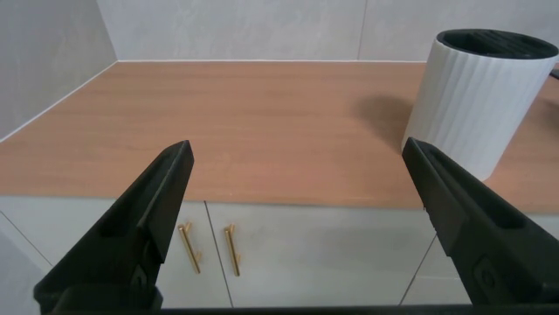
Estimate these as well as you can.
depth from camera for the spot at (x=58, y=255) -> 24.1 in
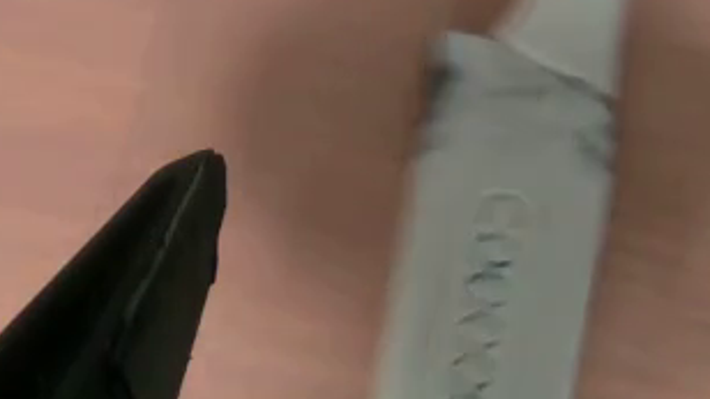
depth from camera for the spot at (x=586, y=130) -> 6.4 in
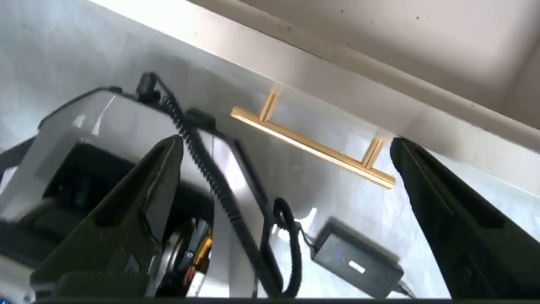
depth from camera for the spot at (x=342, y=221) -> 27.5 in
